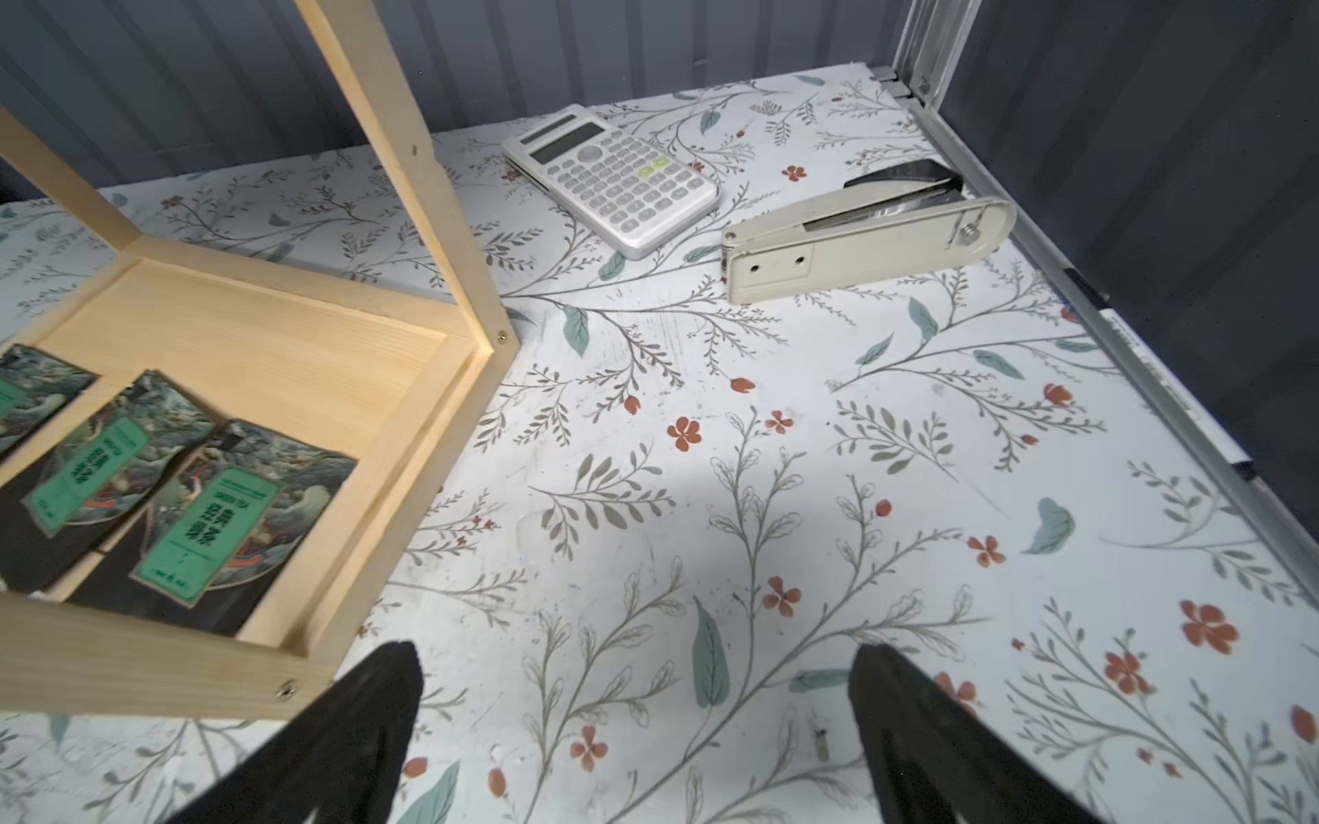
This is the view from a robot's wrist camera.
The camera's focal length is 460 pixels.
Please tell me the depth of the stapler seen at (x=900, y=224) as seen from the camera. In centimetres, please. 25.6
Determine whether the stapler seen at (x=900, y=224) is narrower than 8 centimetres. Yes.
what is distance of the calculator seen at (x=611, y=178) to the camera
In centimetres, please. 32.5
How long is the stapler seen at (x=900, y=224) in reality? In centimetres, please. 15.8
